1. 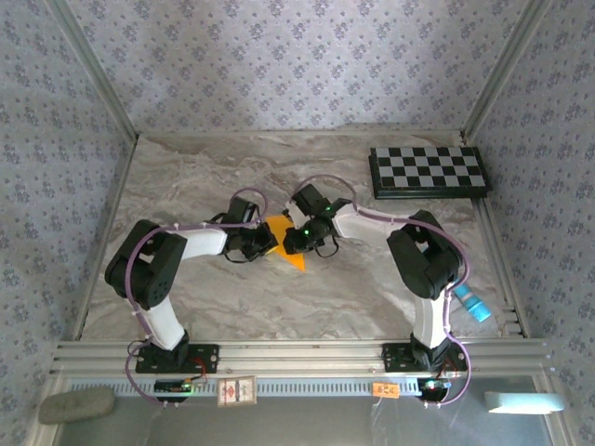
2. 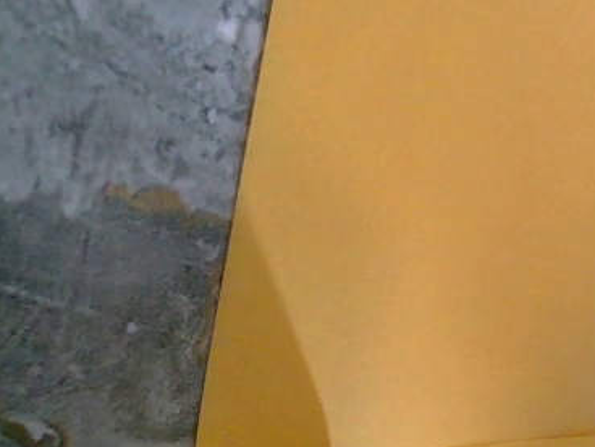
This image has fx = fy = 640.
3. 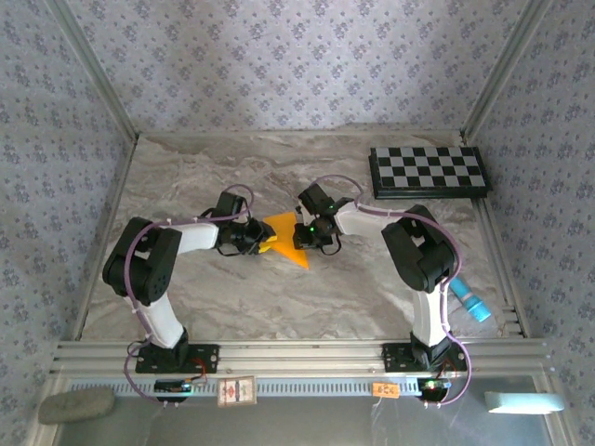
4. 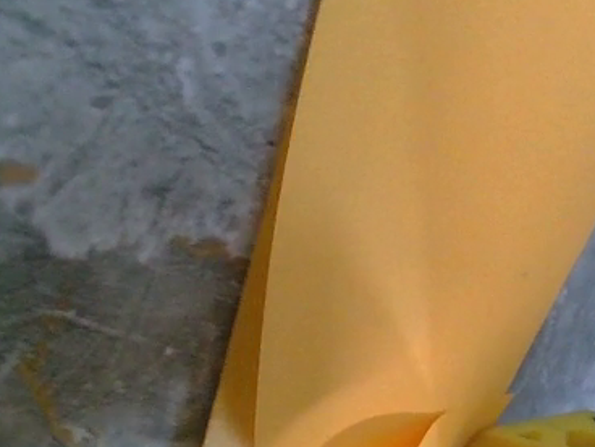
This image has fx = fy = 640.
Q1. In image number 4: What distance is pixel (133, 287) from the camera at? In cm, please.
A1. Around 6.6 cm.

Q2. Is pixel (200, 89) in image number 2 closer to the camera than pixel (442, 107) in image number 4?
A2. Yes.

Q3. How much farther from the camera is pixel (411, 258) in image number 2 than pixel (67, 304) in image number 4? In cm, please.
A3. 2.3 cm.

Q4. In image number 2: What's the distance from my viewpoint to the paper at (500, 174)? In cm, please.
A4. Around 9.2 cm.

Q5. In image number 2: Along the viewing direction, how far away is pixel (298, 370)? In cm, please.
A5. Around 7.9 cm.

